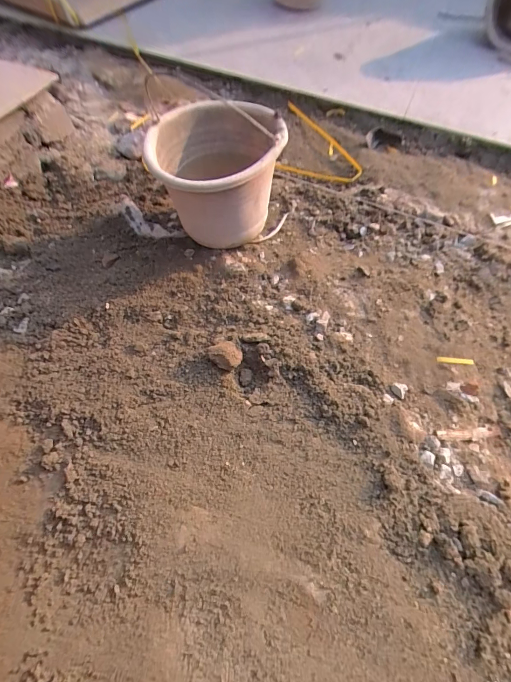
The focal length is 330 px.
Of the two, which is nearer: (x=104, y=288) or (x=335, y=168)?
(x=104, y=288)

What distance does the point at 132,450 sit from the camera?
53.4cm

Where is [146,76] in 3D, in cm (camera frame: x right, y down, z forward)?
(-36.2, -87.8, 108.8)

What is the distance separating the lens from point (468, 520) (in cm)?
48.5

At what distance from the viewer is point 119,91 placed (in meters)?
1.046

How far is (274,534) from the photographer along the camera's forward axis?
48.2 centimetres

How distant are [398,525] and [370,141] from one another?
3.211 ft

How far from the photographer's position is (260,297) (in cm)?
68.9

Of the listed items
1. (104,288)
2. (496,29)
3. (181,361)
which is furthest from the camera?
(496,29)

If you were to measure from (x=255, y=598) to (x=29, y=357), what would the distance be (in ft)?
1.838

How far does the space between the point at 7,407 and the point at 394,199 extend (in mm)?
949

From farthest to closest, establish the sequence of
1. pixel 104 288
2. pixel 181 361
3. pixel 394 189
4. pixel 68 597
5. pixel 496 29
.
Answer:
pixel 496 29 > pixel 394 189 > pixel 104 288 > pixel 181 361 > pixel 68 597

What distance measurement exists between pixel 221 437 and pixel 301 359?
19.6 cm

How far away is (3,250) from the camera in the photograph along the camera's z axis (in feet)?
2.420

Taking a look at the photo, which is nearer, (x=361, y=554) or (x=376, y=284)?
(x=361, y=554)

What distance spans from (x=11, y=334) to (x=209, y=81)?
0.937 m

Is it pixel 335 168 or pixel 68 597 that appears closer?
pixel 68 597

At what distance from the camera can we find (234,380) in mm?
598

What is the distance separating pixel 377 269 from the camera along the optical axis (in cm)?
73.4

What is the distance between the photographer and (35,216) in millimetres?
802

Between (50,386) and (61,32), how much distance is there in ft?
4.102

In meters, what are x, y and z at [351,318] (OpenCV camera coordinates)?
(0.197, -0.046, 0.669)

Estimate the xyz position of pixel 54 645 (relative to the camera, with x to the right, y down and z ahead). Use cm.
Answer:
(-26.0, 39.2, 42.2)
